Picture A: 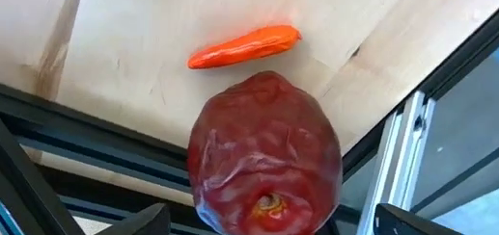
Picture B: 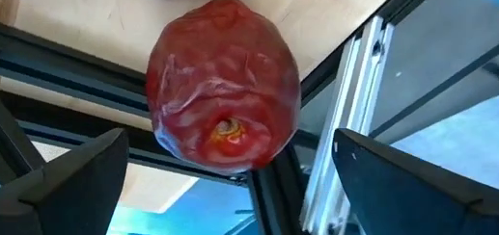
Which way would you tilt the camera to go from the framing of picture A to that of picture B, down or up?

down

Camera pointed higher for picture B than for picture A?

no

